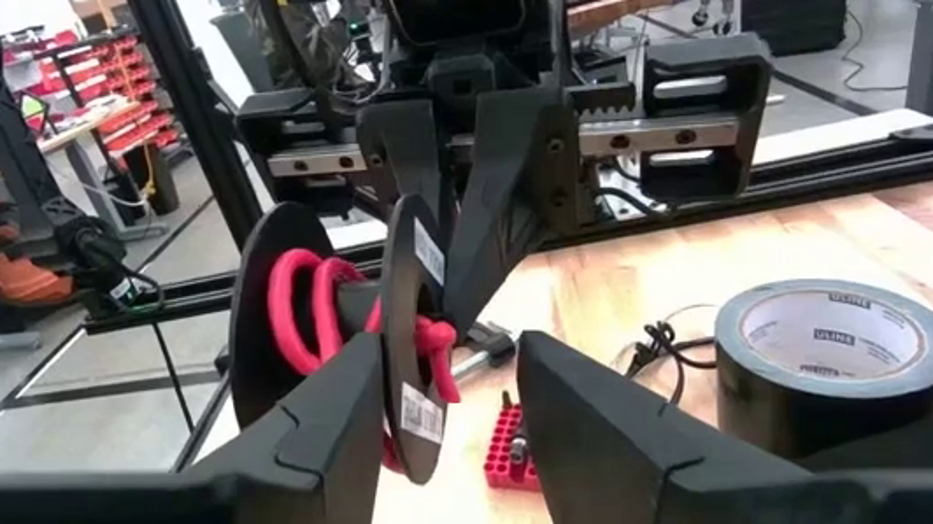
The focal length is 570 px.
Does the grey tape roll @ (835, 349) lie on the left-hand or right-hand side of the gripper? right
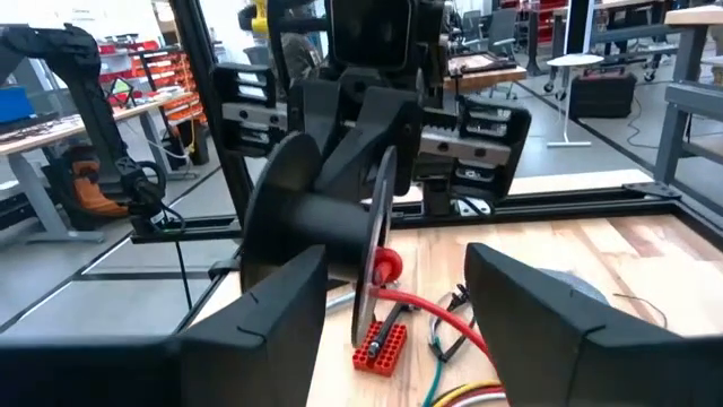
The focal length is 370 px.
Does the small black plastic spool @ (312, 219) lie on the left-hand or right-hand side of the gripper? left
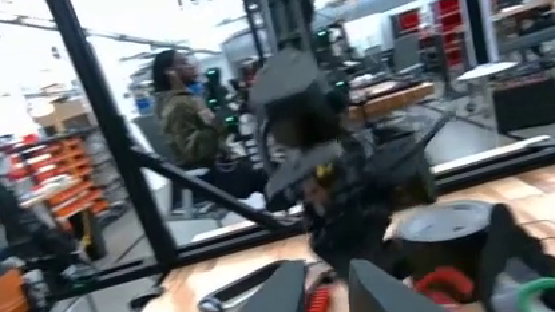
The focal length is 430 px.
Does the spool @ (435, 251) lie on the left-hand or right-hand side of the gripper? right
